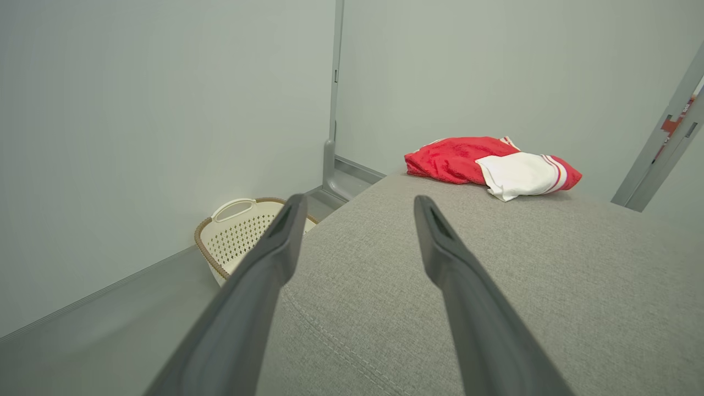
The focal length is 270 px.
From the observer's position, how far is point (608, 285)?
26.8 centimetres

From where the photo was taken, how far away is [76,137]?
41.0cm

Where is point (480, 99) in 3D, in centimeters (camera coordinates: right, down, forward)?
(38.8, -27.0, 79.8)

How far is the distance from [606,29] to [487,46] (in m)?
0.264

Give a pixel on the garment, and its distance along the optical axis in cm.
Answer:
[473, 160], 46.4 cm

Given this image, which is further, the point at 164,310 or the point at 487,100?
the point at 487,100

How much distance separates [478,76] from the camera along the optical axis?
0.781m

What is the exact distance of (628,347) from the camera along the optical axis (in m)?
0.215

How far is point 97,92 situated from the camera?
410 millimetres

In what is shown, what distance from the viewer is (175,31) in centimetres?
45.9

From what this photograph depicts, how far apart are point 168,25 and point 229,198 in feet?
1.258

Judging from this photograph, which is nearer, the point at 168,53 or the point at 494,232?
the point at 494,232

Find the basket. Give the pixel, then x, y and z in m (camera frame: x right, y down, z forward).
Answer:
(236, 234), at (-0.302, 0.118, 0.705)

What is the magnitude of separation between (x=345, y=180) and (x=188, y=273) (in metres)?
0.683

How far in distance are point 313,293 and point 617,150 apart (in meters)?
0.828

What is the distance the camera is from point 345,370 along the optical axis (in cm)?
22.3

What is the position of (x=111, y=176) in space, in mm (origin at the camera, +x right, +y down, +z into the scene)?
(-431, -23, 468)

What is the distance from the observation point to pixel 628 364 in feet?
0.669
